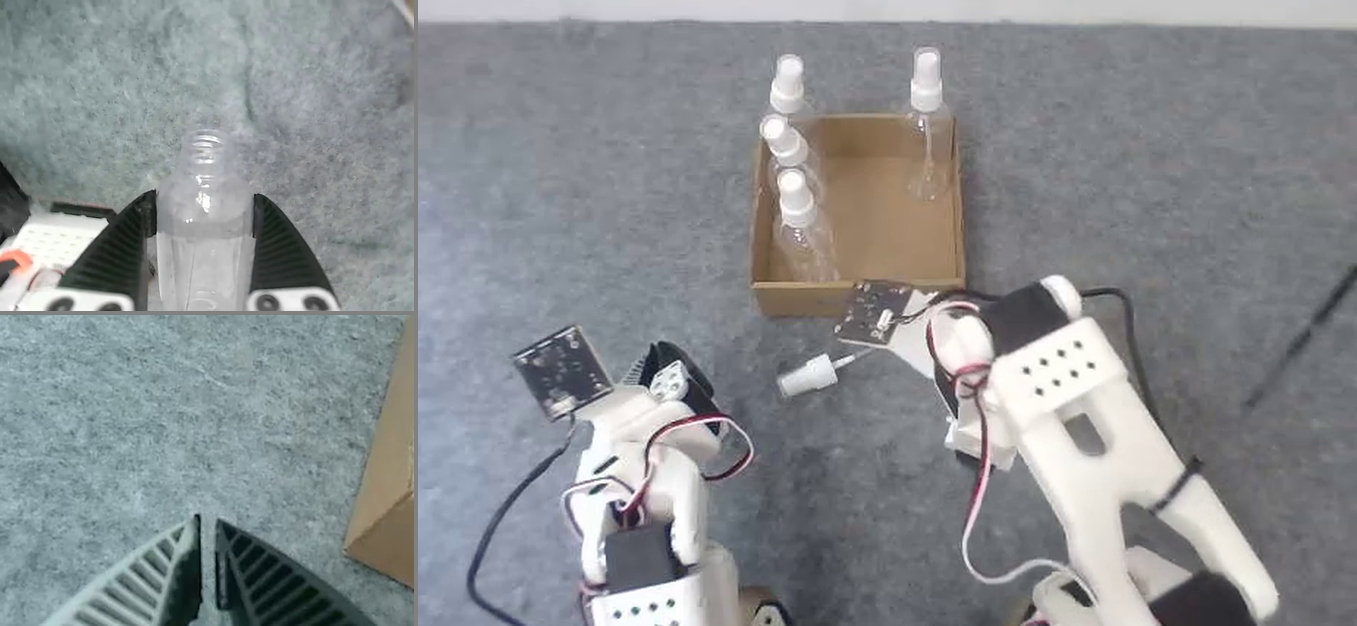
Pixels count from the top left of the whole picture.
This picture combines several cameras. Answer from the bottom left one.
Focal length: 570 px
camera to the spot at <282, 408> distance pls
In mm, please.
236 millimeters

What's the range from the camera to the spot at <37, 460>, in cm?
20.1 centimeters

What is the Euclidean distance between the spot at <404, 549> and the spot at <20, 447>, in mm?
136 millimeters

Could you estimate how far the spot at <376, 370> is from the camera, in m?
0.258 meters

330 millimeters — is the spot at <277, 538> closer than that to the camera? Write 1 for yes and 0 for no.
1

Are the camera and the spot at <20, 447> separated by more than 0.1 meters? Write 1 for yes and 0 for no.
1

